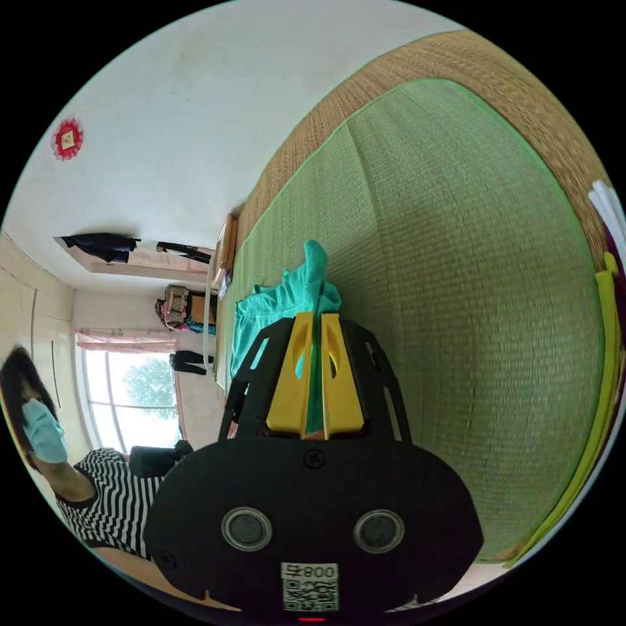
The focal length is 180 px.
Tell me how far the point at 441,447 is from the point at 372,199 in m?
0.342

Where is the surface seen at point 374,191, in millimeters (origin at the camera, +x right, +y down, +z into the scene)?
(93, -196, 233)

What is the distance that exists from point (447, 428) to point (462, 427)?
0.057 feet

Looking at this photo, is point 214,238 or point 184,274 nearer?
point 214,238

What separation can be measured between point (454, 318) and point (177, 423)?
4.659 meters

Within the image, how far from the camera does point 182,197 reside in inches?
30.62

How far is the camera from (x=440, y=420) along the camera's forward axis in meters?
0.153

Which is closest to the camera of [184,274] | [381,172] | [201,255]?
[381,172]

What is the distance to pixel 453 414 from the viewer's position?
143mm

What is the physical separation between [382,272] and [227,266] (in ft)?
3.211

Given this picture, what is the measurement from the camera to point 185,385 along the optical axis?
288.3 cm

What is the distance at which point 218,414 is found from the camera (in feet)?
10.350

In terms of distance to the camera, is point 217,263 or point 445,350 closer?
point 445,350

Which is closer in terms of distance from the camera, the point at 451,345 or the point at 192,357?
the point at 451,345

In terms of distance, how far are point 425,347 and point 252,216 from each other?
892 millimetres

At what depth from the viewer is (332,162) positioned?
0.317 metres

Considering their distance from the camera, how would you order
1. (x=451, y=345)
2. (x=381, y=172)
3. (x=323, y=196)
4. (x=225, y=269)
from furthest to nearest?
(x=225, y=269) > (x=323, y=196) > (x=381, y=172) > (x=451, y=345)

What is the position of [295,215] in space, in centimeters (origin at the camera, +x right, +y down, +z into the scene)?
(-5.0, -27.2, 43.7)

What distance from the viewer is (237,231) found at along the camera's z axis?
0.984 m

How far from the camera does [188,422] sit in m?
2.803

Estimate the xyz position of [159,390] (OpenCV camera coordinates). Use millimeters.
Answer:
(-3134, 1452, 2735)

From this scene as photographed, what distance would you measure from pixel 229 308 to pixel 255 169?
76.0 cm

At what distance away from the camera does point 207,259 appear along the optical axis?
1.488 meters
